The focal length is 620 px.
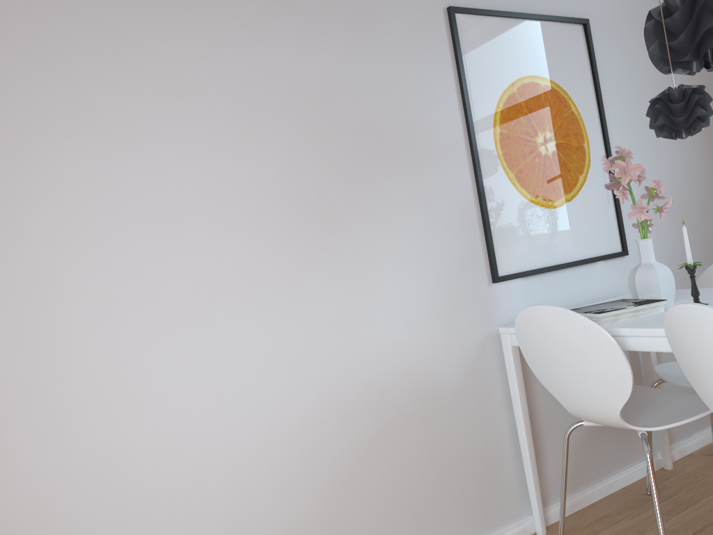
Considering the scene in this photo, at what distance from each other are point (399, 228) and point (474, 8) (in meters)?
0.95

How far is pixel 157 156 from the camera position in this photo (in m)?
1.74

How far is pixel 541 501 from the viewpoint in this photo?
7.39ft

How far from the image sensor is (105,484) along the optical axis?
1.60m

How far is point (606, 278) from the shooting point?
264 centimetres

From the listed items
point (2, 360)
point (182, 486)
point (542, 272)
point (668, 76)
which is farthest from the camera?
point (668, 76)

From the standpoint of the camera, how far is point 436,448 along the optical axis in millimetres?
2120

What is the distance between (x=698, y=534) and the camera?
2081mm

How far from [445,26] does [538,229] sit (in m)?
0.86

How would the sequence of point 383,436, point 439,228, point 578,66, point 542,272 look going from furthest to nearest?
point 578,66 > point 542,272 > point 439,228 > point 383,436

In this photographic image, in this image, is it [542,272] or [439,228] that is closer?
[439,228]

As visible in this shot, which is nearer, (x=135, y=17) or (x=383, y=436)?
(x=135, y=17)

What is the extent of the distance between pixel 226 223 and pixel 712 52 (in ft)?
5.10

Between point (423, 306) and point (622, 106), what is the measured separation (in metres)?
1.46

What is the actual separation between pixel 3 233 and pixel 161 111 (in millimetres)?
537

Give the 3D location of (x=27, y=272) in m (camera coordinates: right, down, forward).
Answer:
(-0.78, 0.03, 1.55)

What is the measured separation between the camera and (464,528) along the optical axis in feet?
7.05

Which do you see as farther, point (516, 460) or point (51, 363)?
point (516, 460)

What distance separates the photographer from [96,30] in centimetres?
169

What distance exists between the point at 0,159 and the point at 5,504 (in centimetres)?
84

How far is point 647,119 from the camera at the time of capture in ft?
9.47

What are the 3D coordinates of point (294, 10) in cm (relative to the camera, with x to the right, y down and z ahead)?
(-14, -81, 200)

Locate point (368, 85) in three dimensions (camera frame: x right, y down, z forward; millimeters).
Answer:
(105, -602, 2119)
